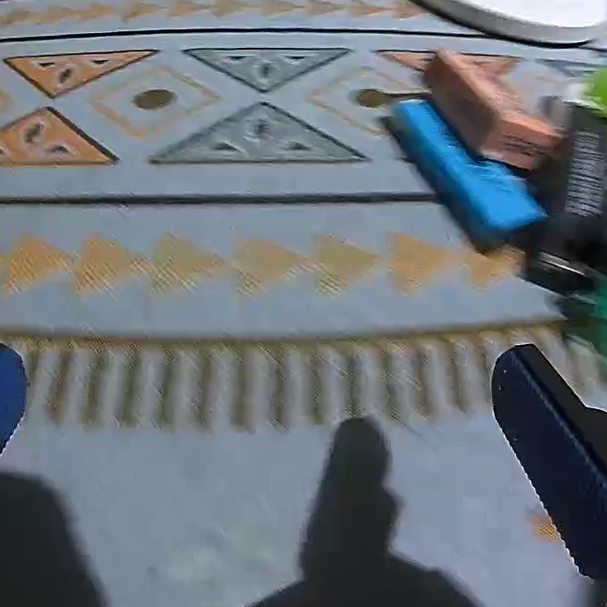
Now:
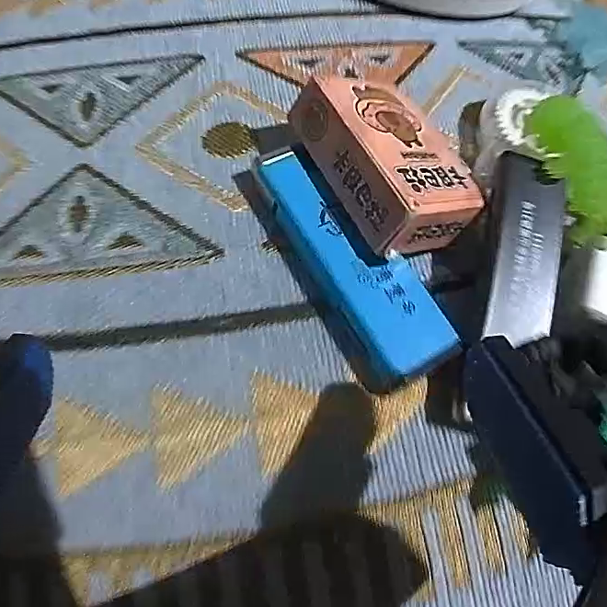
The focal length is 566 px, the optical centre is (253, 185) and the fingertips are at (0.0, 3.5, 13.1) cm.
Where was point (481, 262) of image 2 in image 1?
[559, 179]
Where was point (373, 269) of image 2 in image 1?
[480, 167]
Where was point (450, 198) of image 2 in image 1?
[534, 124]
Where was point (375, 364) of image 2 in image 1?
[482, 228]
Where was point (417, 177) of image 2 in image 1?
[510, 106]
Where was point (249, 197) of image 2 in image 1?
[387, 130]
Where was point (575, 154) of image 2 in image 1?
out of view
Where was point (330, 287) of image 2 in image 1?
[449, 182]
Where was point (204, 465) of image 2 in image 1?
[353, 284]
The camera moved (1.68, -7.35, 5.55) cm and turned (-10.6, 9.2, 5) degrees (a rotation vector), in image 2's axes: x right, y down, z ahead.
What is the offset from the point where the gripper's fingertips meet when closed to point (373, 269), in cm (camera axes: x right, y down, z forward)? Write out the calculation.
Same point in image 1: (480, 167)
Lens distortion: large, but it mostly cancels out here
With the camera's turn undone = (480, 167) rotated by (10.6, -9.2, -5) degrees = (377, 48)
Disparity in y = 48 − 269 = -221 px
Pixels from centre = 48 − 185 = -137 px
Depth = (focal length × move down − pixels from centre × move ahead) ÷ disparity = (566 × (-7.35) − (-137) × 5.55) ÷ (-221) = (-4160.1 − (-760.35)) ÷ (-221) = -3399.75 ÷ (-221) = 15.4 cm
Right of the camera ≈ 3.4 cm
Down from the camera ≈ 2.4 cm
From the fingertips = (right, down, depth) − fingertips = (3.4, 2.4, 15.4) − (0.0, 3.5, 13.1) = (3.4, -1.1, 2.3) cm
Is that point where the fingertips would close? no
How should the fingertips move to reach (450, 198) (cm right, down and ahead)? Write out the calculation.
Same point in image 1: (534, 124)
Lens distortion: large, but it mostly cancels out here
With the camera's turn undone = (534, 124) rotated by (10.6, -9.2, -5) degrees = (426, 2)
Disparity in y = 2 − 198 = -196 px
Pixels from centre = 2 − 185 = -183 px
Depth = (focal length × move down − pixels from centre × move ahead) ÷ disparity = (566 × (-7.35) − (-183) × 5.55) ÷ (-196) = (-4160.1 − (-1015.65)) ÷ (-196) = -3144.45 ÷ (-196) = 16.0 cm
Right of the camera ≈ 5.8 cm
Down from the camera ≈ 0.4 cm
From the fingertips = (right, down, depth) − fingertips = (5.8, 0.4, 16.0) − (0.0, 3.5, 13.1) = (5.8, -3.1, 2.9) cm
Is that point where the fingertips would close? no
